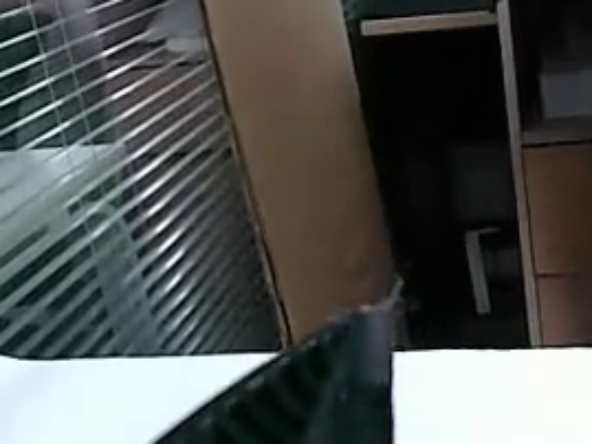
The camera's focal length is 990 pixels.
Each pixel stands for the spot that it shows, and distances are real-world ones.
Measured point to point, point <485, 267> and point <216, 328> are seventy-one centimetres apart.
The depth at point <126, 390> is sixty centimetres.
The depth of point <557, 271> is one hundred thirty-six centimetres.
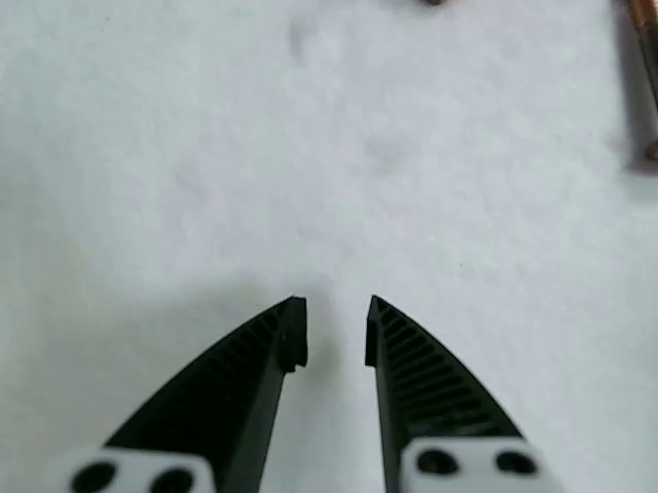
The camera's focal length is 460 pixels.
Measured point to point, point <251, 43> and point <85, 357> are eleven centimetres apart.
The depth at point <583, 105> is fifteen centimetres.
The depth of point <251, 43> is sixteen centimetres.
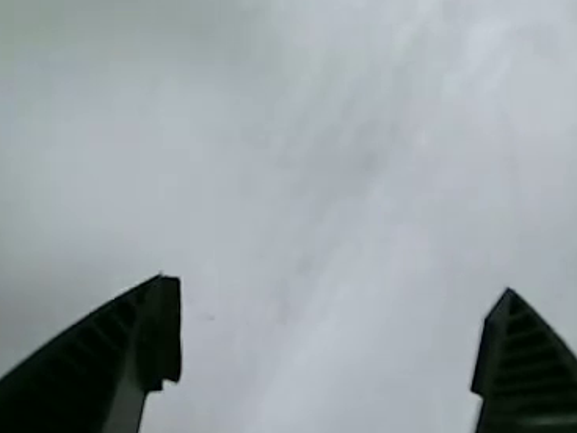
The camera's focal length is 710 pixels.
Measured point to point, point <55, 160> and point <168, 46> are five centimetres apart.
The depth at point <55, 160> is twenty centimetres.
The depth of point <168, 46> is twenty centimetres.
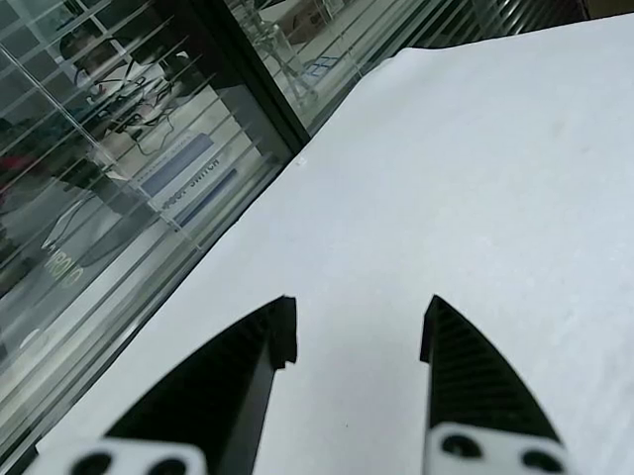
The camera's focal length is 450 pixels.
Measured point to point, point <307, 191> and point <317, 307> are fifteen centimetres apart.
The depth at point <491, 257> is twenty-eight centimetres.
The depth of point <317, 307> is thirty-three centimetres.
